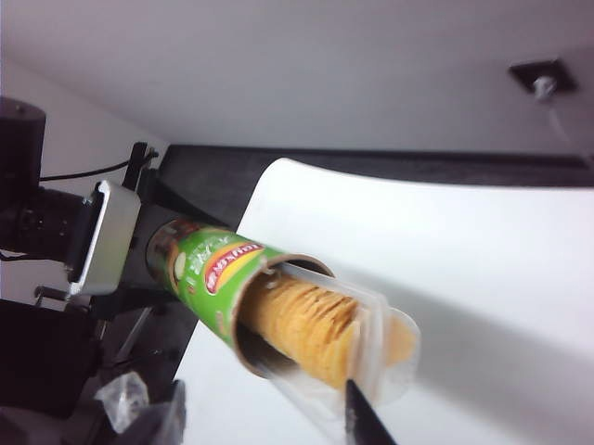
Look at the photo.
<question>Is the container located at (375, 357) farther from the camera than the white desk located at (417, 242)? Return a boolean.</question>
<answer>false</answer>
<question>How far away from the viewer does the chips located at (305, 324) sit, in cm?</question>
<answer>20.2 centimetres</answer>
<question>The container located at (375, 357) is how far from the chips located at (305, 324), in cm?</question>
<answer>3.7 centimetres</answer>
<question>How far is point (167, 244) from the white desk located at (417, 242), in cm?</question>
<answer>22.5 centimetres</answer>
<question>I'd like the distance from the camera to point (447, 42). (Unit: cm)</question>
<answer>75.1 centimetres</answer>
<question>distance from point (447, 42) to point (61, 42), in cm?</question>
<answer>163.4 centimetres</answer>
